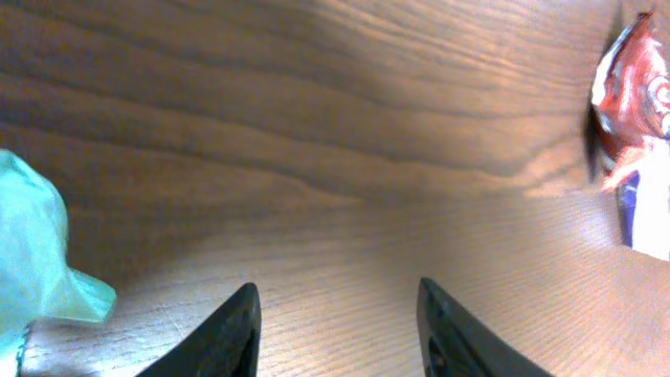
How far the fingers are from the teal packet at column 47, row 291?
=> 7.8 cm
